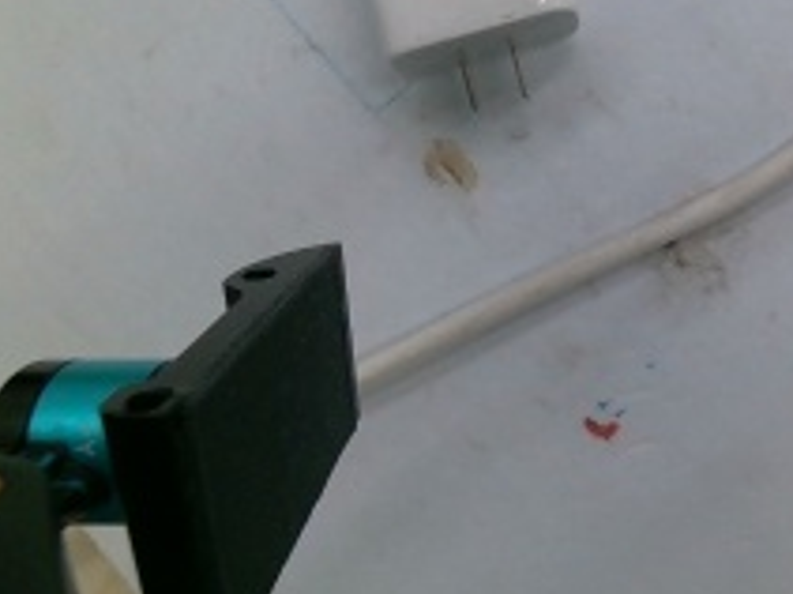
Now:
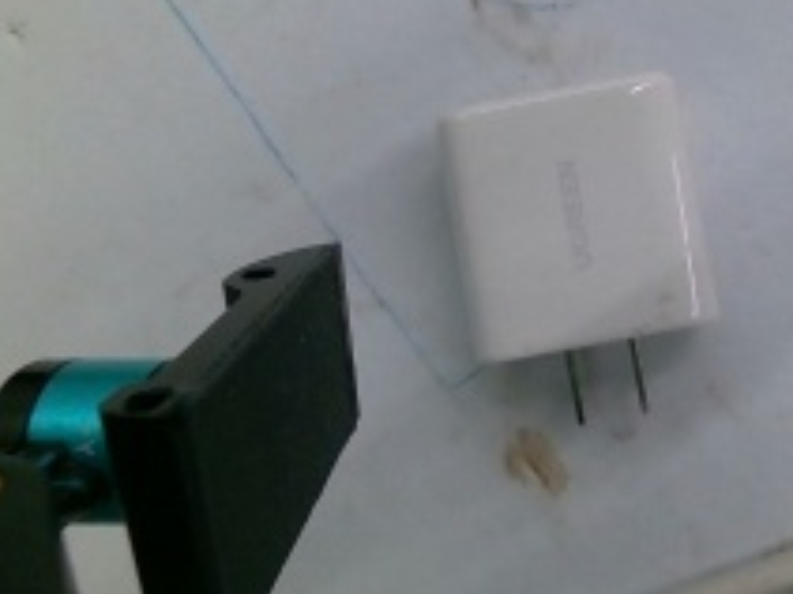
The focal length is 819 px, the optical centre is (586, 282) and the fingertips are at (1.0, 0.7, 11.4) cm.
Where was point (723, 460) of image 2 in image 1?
[604, 151]
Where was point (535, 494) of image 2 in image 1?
[452, 192]
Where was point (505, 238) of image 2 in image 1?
out of view
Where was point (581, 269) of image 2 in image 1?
out of view
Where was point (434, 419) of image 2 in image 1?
[364, 138]
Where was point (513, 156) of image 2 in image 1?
out of view
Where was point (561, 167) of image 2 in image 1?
out of view
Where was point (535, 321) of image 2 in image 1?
[425, 17]
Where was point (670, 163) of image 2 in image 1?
out of view
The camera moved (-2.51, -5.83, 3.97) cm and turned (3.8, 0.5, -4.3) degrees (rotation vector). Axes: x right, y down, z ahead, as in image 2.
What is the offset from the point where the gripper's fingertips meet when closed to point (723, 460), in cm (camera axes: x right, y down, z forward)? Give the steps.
In image 1: (604, 151)
Lens distortion: small
Corrected for the turn = (604, 151) rotated by (-3.8, -0.5, 4.3) degrees = (604, 208)
Disparity in y = 208 − 460 = -252 px
Pixels from centre = 208 − 282 = -74 px
Depth = (focal length × move down − pixels from centre × move ahead) / disparity = (819 × (-5.83) − (-74) × 3.97) / (-252) = (-4774.77 − (-293.78)) / (-252) = -4480.99 / (-252) = 17.8 cm
Right of the camera = (x − centre x) × depth / focal length = (723 − 586) × 17.8 / 819 = 3.0 cm
Down from the camera = (y − centre y) × depth / focal length = (460 − 282) × 17.8 / 819 = 3.9 cm
Offset = (right, down, depth) − fingertips = (3.0, 3.9, 17.8) − (1.0, 0.7, 11.4) = (2.0, 3.2, 6.4) cm
Between the fingers? no
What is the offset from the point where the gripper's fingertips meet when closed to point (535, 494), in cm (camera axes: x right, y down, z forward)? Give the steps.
In image 1: (452, 192)
Lens distortion: small
Corrected for the turn = (452, 192) rotated by (-3.8, -0.5, 4.3) degrees = (450, 237)
Disparity in y = 237 − 494 = -257 px
Pixels from centre = 237 − 282 = -45 px
Depth = (focal length × move down − pixels from centre × move ahead) / disparity = (819 × (-5.83) − (-45) × 3.97) / (-257) = (-4774.77 − (-178.65)) / (-257) = -4596.12 / (-257) = 17.9 cm
Right of the camera = (x − centre x) × depth / focal length = (535 − 586) × 17.9 / 819 = -1.1 cm
Down from the camera = (y − centre y) × depth / focal length = (494 − 282) × 17.9 / 819 = 4.6 cm
Offset = (right, down, depth) − fingertips = (-1.1, 4.6, 17.9) − (1.0, 0.7, 11.4) = (-2.1, 3.9, 6.5) cm
Between the fingers? no
